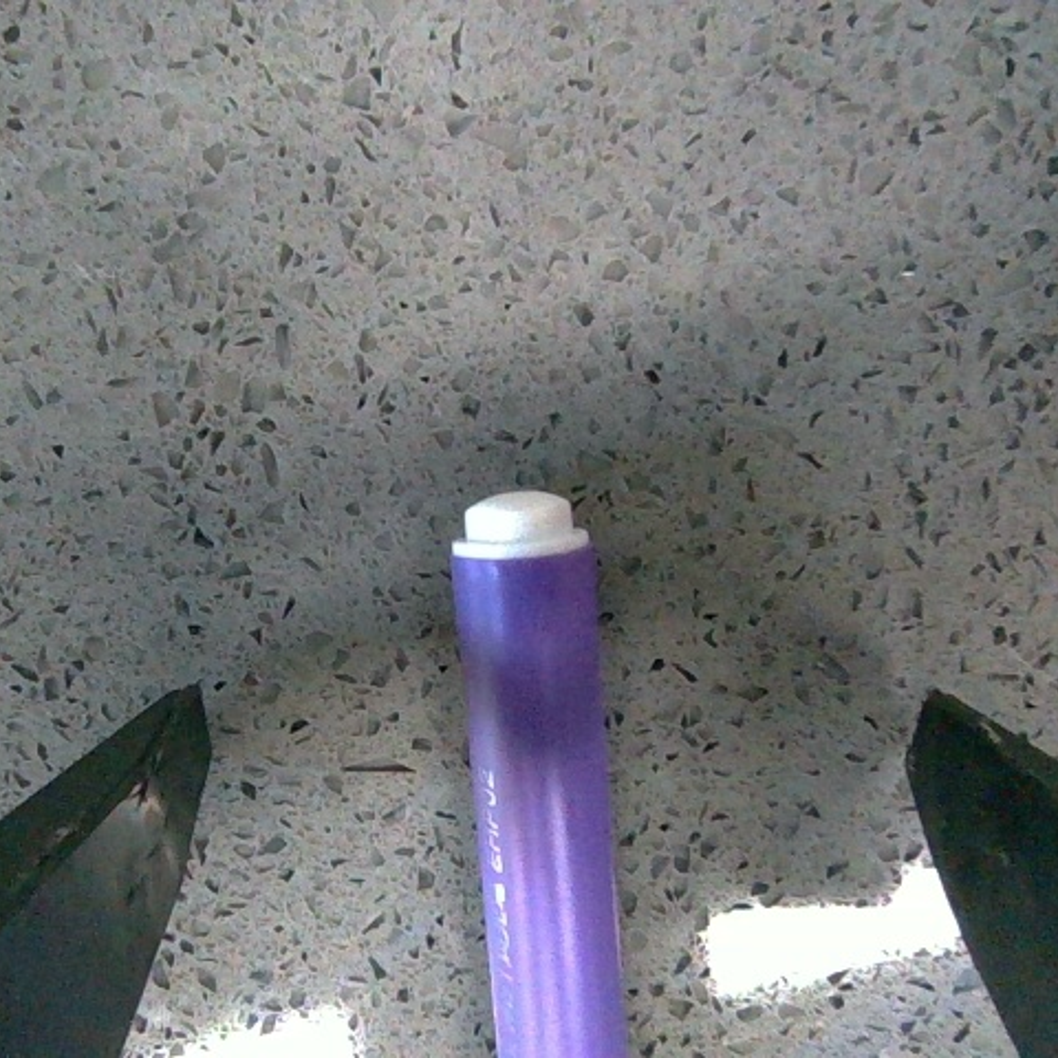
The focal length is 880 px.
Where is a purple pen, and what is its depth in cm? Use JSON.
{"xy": [525, 567], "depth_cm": 9.2}
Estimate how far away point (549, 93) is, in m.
0.101
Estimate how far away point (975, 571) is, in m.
0.106
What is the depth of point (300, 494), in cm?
10.4
